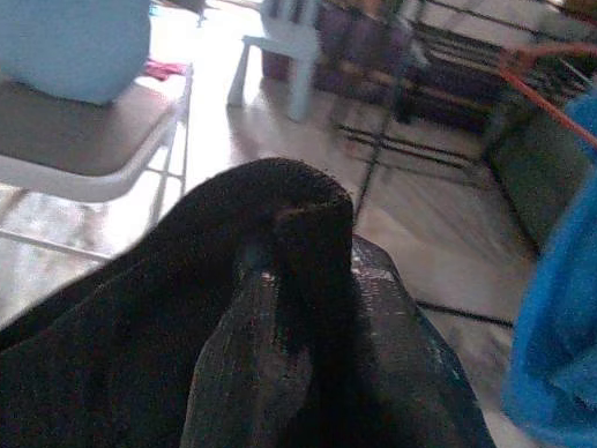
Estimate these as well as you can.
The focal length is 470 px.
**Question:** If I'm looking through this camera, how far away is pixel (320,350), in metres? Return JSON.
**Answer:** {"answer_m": 0.067}

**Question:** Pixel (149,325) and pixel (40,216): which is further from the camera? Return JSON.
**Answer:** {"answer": "pixel (40,216)"}

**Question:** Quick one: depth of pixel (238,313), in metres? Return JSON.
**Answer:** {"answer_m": 0.064}

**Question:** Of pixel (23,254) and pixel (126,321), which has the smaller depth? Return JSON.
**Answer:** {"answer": "pixel (126,321)"}

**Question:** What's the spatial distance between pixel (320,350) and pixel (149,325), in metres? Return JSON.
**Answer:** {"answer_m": 0.057}

